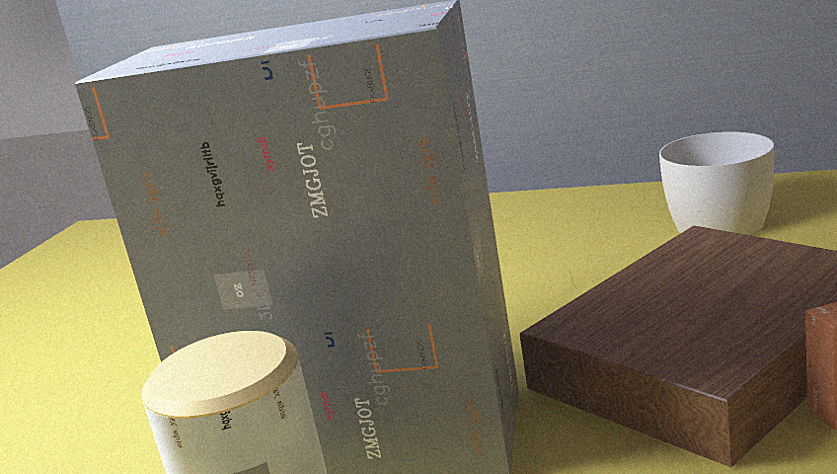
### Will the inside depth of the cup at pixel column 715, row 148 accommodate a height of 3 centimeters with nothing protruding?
yes

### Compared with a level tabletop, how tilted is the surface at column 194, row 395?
0 deg

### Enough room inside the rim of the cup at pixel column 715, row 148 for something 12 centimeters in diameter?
no

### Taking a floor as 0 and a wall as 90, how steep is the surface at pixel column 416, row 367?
90 deg

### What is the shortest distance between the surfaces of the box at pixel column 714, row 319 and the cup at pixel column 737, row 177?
5 centimeters

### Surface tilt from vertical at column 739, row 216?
12 deg

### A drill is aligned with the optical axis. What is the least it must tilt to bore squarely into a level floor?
69 deg

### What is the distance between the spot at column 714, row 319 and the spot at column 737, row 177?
20 centimeters

